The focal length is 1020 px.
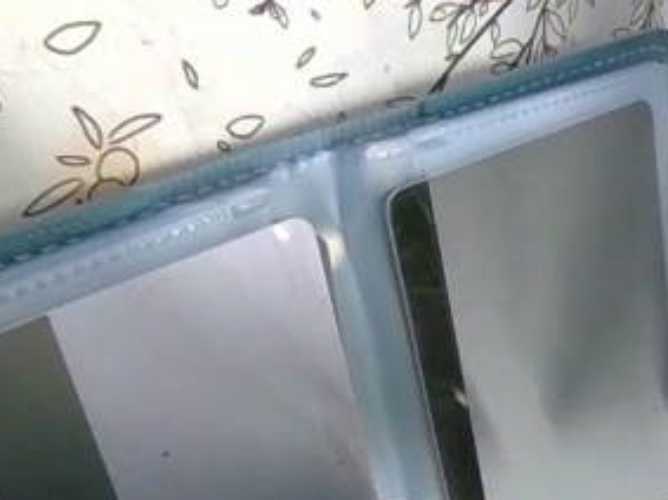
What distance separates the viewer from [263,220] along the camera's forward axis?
13.4 centimetres

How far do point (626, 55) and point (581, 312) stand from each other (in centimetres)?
4.5

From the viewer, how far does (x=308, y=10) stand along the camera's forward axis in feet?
0.471

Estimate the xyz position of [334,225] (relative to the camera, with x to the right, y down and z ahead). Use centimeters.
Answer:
(0.1, -0.3, 13.9)

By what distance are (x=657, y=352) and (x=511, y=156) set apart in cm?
5.3

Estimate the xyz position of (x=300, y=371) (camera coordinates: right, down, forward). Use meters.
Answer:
(-0.004, 0.017, 0.139)

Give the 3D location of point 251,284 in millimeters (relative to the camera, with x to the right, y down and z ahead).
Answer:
(-10, 5, 134)

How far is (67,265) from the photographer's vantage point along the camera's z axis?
0.123 metres

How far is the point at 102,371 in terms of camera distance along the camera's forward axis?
0.125 meters

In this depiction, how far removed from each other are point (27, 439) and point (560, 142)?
0.286 ft

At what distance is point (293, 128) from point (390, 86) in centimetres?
1.7

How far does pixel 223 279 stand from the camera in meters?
0.132

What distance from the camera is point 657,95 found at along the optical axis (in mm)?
170

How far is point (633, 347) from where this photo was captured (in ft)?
0.576

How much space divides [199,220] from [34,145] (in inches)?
0.77

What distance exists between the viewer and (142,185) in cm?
13.4

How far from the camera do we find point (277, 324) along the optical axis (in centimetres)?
13.6

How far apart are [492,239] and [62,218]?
0.196 feet
